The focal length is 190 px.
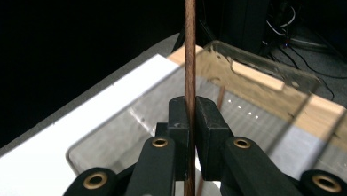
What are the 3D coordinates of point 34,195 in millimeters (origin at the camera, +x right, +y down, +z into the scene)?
(-185, 130, 253)

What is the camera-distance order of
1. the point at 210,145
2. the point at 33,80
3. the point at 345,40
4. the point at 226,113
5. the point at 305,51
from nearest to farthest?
1. the point at 210,145
2. the point at 226,113
3. the point at 33,80
4. the point at 345,40
5. the point at 305,51

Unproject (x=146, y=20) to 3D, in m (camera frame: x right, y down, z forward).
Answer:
(-0.188, -0.528, 1.310)

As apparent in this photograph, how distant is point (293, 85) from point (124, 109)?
217 millimetres

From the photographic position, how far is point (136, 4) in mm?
1198

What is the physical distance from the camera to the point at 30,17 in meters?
0.838

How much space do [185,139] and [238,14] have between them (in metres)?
1.270

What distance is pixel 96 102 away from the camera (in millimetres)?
354

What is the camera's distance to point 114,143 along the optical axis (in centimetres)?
25.0

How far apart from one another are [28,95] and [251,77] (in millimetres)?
1093

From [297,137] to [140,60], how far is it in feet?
4.100

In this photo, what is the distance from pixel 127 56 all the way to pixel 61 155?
1.139 m

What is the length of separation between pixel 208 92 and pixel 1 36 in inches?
37.16

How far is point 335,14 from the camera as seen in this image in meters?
1.133

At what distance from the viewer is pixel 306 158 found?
9.41 inches

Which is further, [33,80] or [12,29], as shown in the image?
[33,80]

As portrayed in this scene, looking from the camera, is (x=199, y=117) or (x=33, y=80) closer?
(x=199, y=117)

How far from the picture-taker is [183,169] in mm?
75

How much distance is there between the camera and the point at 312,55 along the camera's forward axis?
1.345 m

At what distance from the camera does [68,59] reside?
1.046 m

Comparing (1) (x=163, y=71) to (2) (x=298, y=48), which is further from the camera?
(2) (x=298, y=48)

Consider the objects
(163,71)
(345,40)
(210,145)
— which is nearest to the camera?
(210,145)

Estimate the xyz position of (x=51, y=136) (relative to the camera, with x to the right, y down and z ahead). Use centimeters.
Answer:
(-20.2, 6.3, 31.5)
